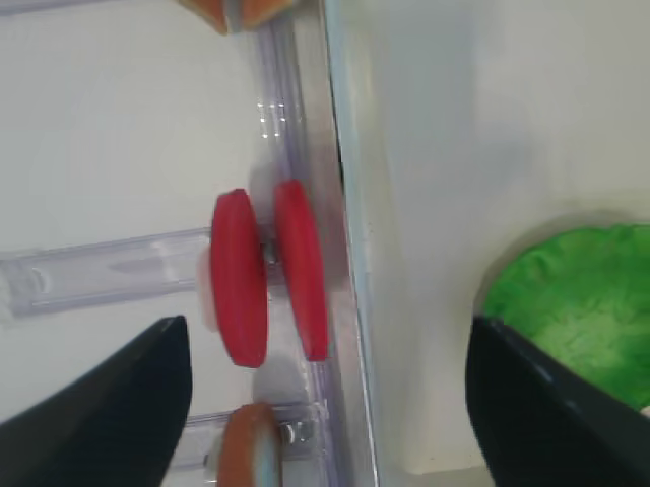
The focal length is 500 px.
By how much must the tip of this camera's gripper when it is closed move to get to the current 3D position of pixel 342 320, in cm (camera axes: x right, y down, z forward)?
(0.8, 2.9, 16.2)

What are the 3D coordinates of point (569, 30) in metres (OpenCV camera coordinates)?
(0.117, -0.092, 0.242)

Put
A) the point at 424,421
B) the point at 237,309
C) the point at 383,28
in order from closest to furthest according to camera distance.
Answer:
the point at 237,309, the point at 383,28, the point at 424,421

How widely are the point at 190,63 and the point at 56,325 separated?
0.535 ft

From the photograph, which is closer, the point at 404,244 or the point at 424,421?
the point at 404,244

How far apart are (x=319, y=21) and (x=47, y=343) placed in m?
0.230

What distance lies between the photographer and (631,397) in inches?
10.79

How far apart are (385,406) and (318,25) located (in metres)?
0.217

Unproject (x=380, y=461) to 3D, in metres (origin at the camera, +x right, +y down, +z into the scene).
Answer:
(0.033, 0.148, 0.308)

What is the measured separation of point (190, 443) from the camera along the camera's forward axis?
0.300 m

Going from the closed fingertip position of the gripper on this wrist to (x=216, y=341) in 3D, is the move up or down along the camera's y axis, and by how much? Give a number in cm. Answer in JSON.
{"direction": "down", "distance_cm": 4.1}

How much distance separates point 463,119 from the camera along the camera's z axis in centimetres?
25.5

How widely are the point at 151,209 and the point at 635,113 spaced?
25.3 cm

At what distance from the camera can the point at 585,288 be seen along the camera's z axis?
25.8cm

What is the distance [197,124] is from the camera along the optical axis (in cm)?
25.5

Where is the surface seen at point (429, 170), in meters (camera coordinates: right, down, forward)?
(0.054, -0.026, 0.262)

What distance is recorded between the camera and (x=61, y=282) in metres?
0.274

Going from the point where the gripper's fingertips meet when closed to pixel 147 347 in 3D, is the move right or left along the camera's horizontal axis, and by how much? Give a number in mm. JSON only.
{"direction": "left", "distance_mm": 36}

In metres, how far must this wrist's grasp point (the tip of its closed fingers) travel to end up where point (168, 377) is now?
0.038

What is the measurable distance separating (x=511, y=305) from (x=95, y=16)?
253 mm

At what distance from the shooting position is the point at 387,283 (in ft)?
0.914

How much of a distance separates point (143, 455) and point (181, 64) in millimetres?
199

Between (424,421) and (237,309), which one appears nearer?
(237,309)

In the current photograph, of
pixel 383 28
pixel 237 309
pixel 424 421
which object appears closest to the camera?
pixel 237 309

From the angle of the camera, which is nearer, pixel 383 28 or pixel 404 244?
pixel 383 28

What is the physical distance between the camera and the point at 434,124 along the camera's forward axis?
25.6 cm

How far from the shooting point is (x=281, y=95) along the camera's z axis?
0.251m
